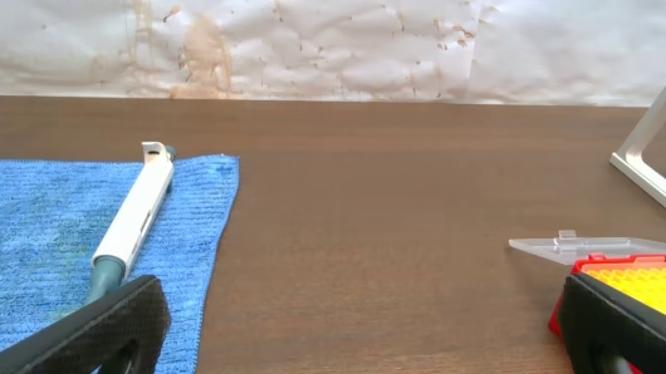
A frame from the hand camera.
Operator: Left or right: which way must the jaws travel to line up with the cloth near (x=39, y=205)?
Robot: left
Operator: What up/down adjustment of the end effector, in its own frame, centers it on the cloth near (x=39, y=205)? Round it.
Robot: 0.14 meters down
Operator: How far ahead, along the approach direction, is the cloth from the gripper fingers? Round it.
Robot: 0.22 meters
